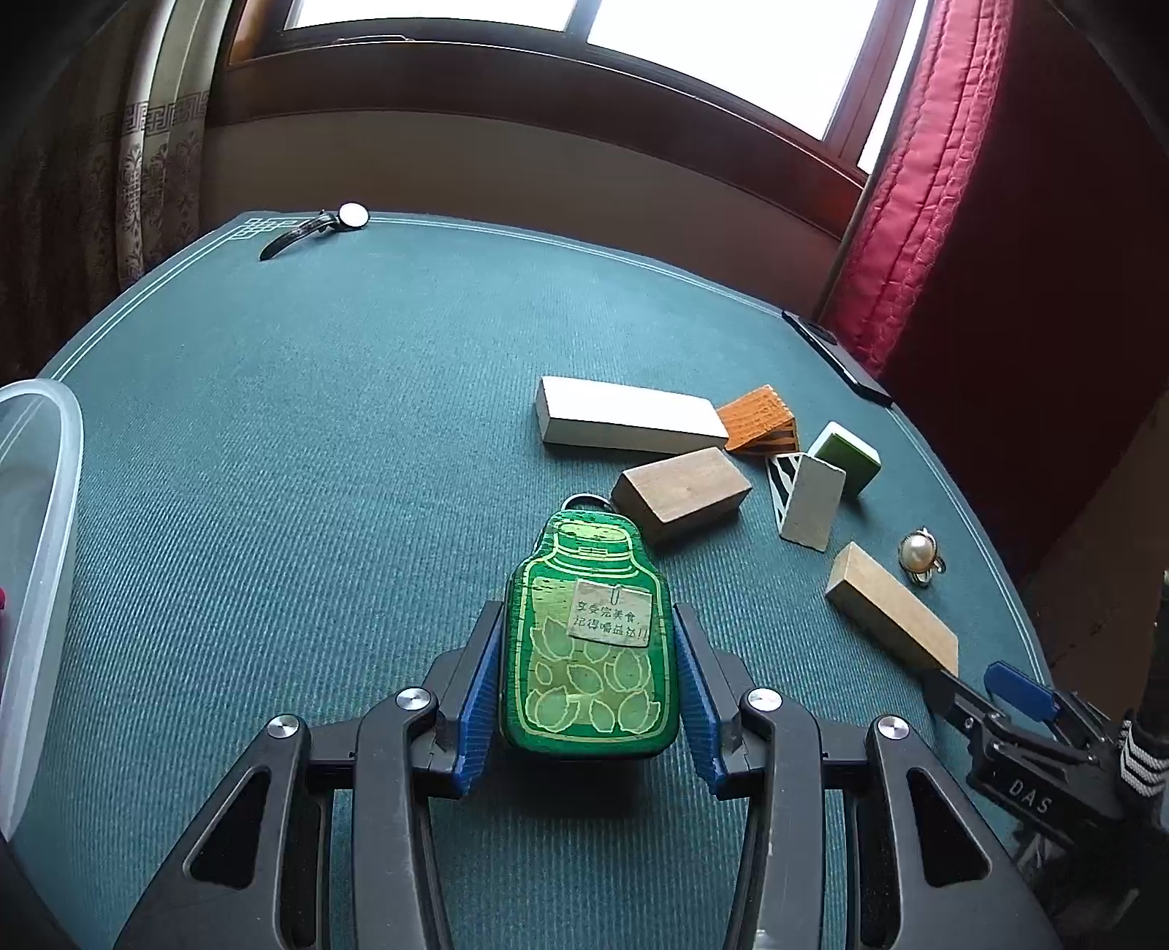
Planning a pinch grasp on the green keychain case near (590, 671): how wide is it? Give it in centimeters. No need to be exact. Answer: 4 centimeters
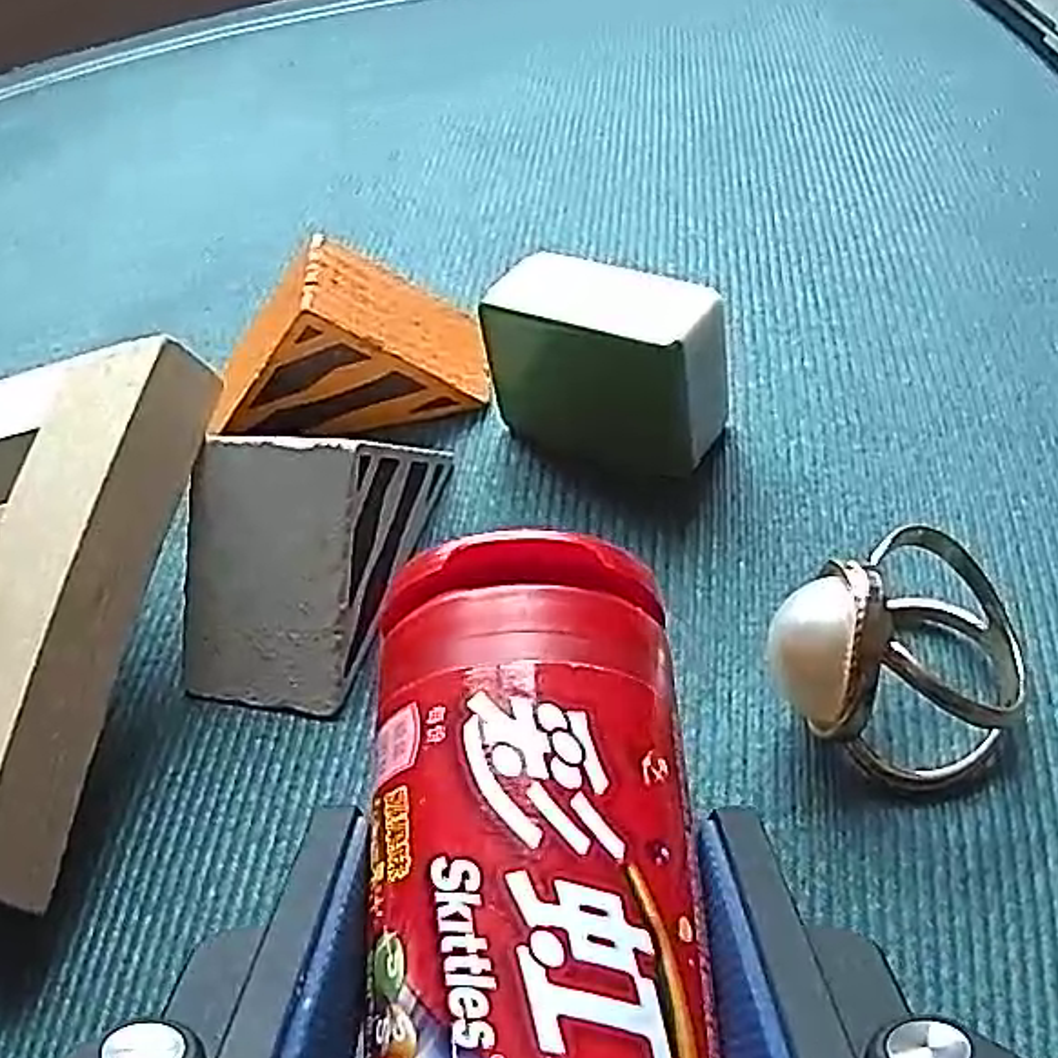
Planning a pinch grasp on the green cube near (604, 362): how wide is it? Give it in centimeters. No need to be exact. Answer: 4 centimeters
